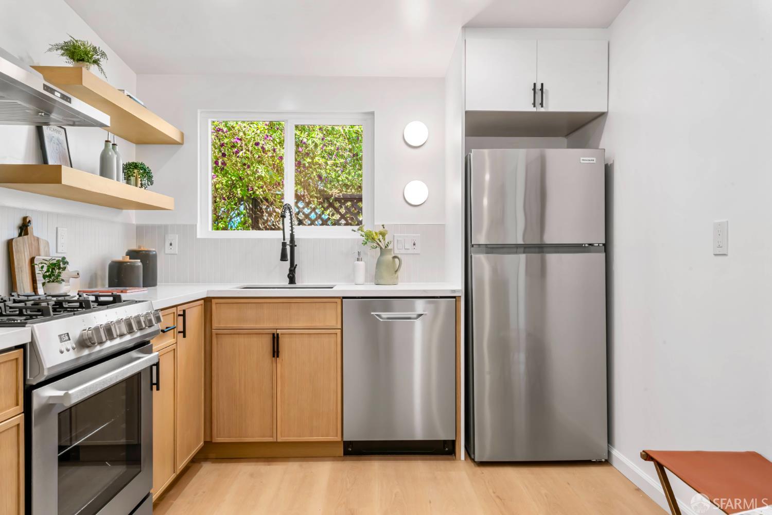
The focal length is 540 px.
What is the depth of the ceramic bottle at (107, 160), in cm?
285.5
